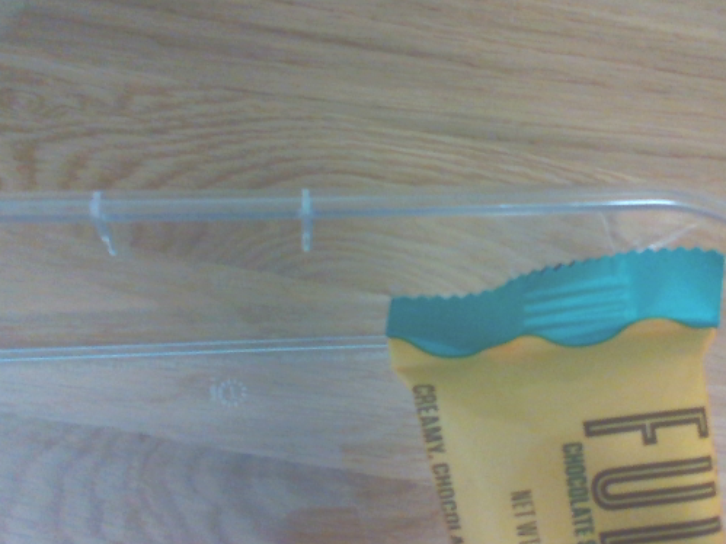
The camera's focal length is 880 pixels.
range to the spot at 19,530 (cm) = 22.7
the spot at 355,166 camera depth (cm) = 25.8
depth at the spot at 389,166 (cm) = 25.9
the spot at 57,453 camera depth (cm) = 23.2
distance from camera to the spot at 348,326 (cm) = 24.6
